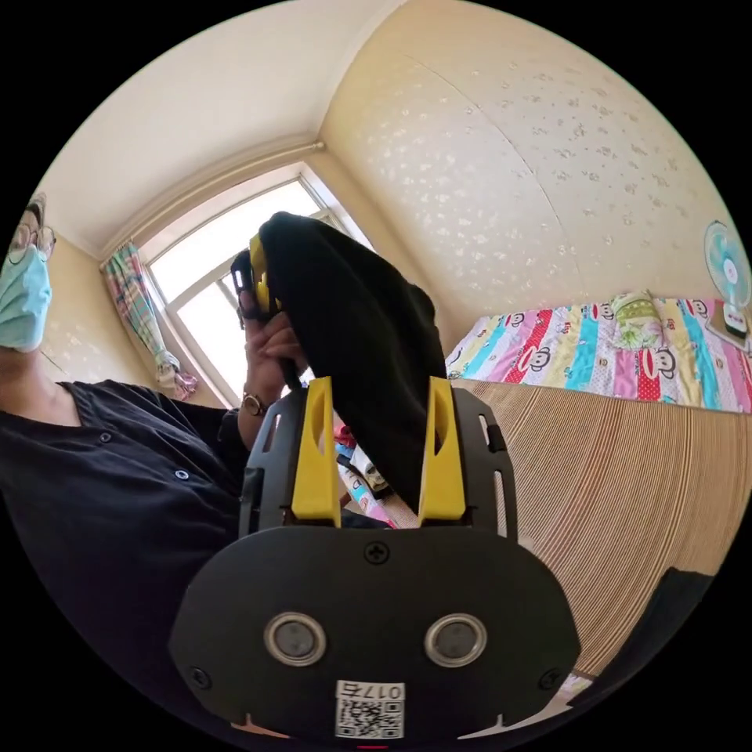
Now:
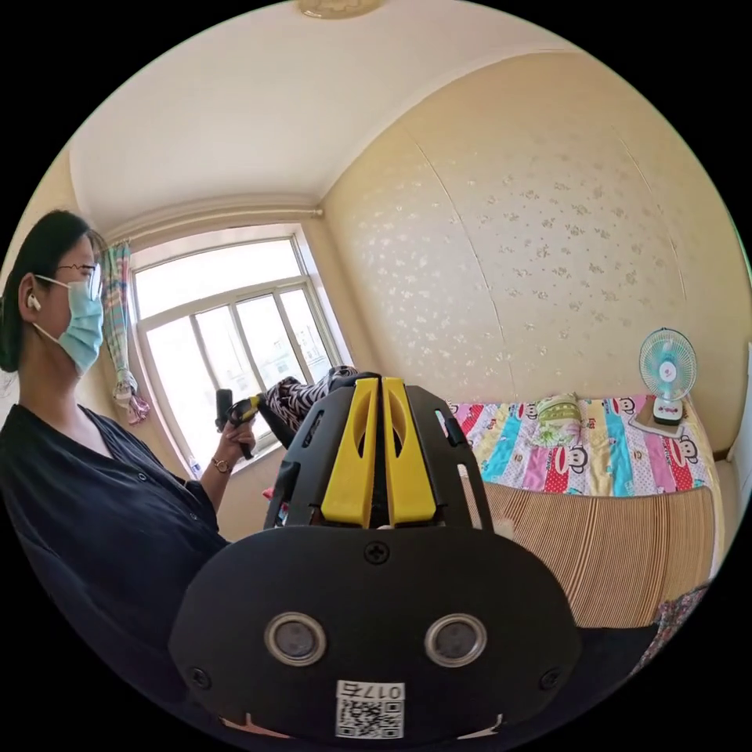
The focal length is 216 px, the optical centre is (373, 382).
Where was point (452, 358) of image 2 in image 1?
[508, 259]
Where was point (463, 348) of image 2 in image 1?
[519, 246]
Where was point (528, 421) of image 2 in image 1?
[605, 321]
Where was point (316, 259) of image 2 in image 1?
[331, 189]
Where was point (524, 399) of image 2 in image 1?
[596, 299]
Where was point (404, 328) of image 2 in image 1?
[447, 236]
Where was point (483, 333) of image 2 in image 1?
[539, 225]
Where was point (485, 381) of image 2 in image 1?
[550, 280]
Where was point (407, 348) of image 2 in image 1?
[455, 257]
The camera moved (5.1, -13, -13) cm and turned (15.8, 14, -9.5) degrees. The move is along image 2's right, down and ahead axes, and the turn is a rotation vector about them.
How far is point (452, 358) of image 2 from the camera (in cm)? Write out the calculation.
Match in image 1: (508, 259)
Lens distortion: too large to triangulate
Estimated depth ≈ 165.2 cm
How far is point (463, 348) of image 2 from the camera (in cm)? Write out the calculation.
Match in image 1: (519, 246)
Lens distortion: too large to triangulate
Estimated depth ≈ 155.0 cm
